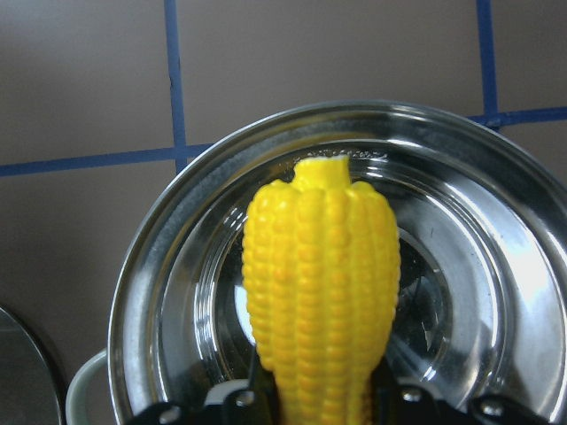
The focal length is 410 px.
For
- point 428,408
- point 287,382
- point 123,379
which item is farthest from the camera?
point 123,379

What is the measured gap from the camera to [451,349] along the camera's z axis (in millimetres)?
259

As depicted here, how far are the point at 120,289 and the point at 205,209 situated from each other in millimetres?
57

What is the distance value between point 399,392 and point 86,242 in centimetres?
29.7

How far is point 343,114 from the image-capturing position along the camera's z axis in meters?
0.190

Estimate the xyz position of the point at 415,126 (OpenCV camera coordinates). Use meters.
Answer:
(0.059, -0.040, 0.185)

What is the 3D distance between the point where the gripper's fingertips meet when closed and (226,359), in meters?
0.111

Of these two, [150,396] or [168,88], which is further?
[168,88]

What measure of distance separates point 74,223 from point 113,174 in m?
0.053

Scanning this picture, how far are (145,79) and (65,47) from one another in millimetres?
76

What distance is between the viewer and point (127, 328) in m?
0.202

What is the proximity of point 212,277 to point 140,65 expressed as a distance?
0.641 feet

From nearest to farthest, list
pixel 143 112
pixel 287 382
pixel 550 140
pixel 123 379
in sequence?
pixel 287 382, pixel 123 379, pixel 550 140, pixel 143 112

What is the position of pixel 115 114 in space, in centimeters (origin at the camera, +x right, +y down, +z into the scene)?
(-13.9, -8.2, 33.7)

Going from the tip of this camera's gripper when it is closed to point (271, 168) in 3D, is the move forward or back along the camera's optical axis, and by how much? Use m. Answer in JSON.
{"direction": "forward", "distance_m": 0.050}

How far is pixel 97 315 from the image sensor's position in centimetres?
33.9

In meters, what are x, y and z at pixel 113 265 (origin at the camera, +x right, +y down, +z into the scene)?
(-0.140, 0.042, 0.337)

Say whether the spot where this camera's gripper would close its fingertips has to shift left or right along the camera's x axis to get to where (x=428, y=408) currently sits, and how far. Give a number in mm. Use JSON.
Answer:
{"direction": "right", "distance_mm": 25}

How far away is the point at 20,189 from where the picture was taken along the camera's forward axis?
34.6cm

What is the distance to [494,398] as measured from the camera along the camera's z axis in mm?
110

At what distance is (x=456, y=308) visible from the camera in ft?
0.852

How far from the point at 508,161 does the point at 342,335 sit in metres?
0.120

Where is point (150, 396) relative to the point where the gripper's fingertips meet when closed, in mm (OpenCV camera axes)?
(-79, 32, 42)

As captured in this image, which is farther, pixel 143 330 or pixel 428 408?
pixel 143 330

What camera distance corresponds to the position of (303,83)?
0.320 m

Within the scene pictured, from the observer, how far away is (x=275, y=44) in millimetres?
323

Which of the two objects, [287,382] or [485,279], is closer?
[287,382]
